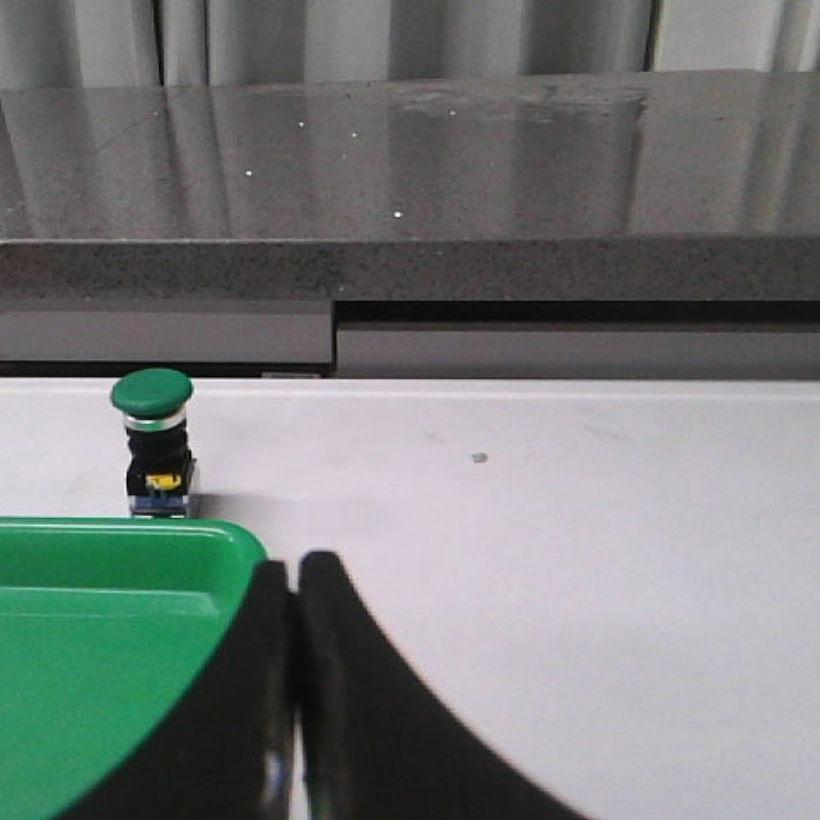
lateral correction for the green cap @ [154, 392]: Left: 6.7 centimetres.
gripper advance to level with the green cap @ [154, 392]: 26.7 centimetres.
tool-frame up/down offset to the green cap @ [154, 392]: Down: 6.7 centimetres.
